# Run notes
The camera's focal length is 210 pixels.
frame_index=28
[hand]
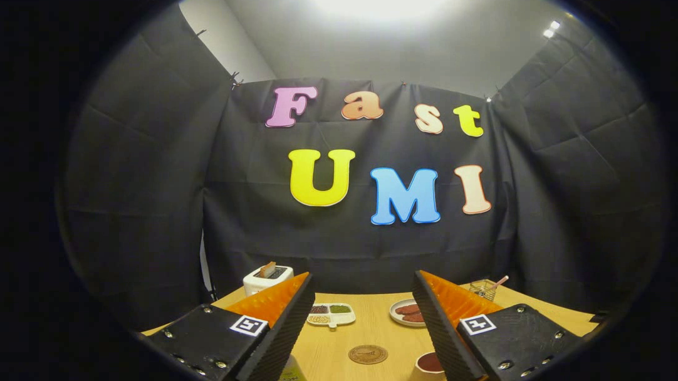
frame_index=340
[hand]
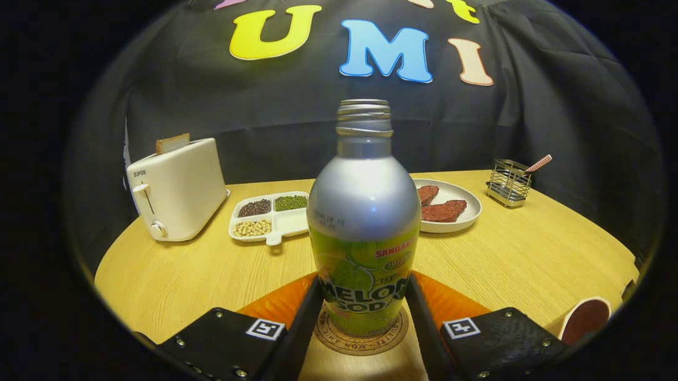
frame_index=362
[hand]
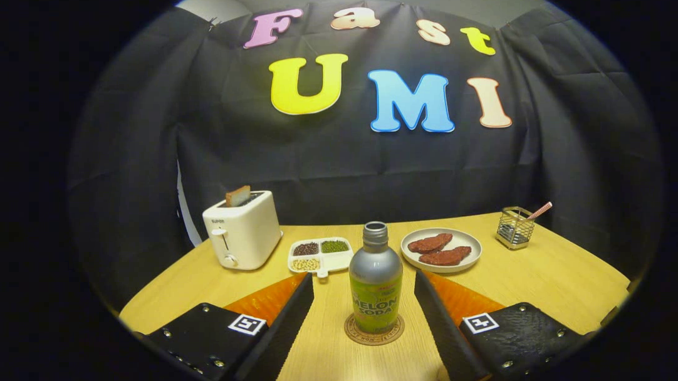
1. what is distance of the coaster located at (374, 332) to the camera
It's 8.3in away.
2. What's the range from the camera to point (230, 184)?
Estimated at 28.1in.
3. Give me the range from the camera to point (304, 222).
Roughly 28.4in from the viewpoint.
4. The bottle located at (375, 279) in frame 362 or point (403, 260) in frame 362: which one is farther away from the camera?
That would be point (403, 260) in frame 362.
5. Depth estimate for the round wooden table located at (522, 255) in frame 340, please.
7.4in.
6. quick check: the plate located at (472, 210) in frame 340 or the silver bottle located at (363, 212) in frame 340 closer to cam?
The silver bottle, I think.
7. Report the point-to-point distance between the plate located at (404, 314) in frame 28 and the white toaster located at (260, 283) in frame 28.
approx 17.2in
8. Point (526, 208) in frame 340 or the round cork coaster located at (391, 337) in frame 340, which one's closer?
The round cork coaster located at (391, 337) in frame 340 is closer.
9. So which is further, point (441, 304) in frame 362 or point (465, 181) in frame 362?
Farther: point (465, 181) in frame 362
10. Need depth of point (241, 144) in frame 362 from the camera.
Looks like 26.7in.
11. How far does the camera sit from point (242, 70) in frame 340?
Roughly 17.6in from the viewpoint.
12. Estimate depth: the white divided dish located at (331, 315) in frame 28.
I'd say 21.2in.
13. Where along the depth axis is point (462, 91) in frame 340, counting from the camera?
It's 22.0in away.
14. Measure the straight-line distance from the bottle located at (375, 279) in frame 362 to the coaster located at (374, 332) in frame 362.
About 5.0in.
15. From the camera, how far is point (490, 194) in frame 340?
Approximately 14.2in.
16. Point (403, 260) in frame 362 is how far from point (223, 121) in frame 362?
My estimate is 31.4in.
